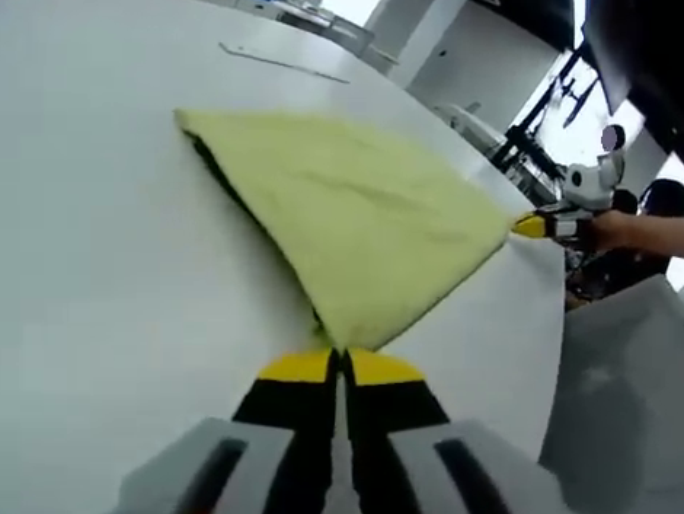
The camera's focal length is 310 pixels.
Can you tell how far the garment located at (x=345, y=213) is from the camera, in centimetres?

21.1 centimetres.

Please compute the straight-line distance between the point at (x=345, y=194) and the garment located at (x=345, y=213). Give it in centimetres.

2.3 centimetres.

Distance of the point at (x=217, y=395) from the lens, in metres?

0.102 metres.

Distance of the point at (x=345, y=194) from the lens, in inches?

8.9 inches.

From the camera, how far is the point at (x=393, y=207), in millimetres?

256 millimetres.

